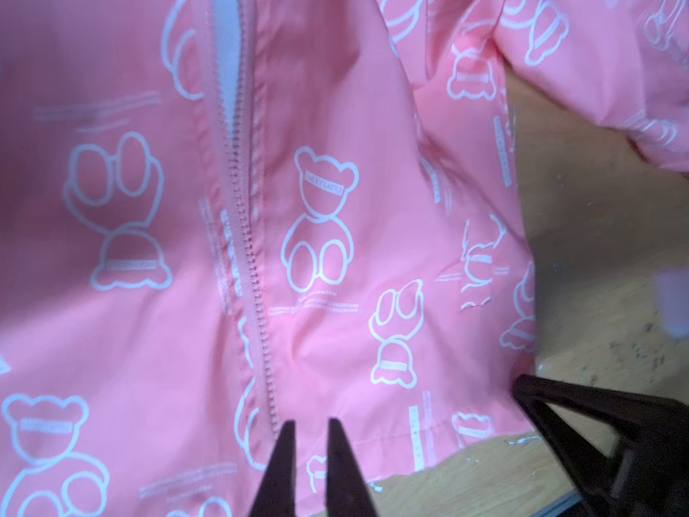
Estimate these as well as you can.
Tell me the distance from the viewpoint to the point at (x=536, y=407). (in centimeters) 23.5 centimeters
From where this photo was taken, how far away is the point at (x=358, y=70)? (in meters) 0.160 meters
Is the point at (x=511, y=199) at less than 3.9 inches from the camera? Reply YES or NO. NO
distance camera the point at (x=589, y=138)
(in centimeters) 31.0 centimeters
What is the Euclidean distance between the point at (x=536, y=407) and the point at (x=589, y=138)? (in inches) 8.4 inches
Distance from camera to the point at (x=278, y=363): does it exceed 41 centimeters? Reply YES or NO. NO
